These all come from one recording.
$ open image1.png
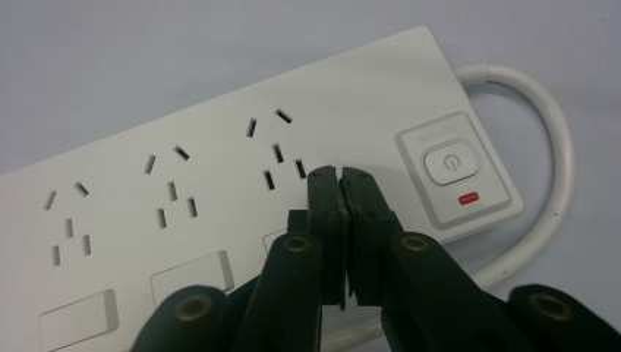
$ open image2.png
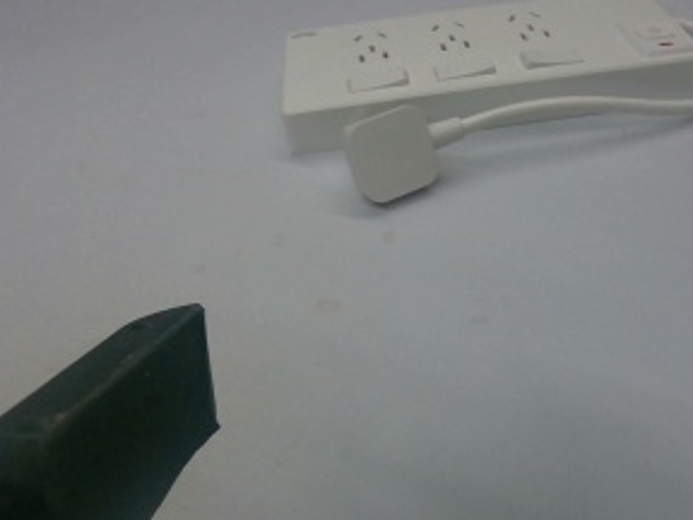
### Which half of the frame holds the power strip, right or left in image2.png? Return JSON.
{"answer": "right"}

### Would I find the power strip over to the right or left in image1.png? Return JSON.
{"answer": "left"}

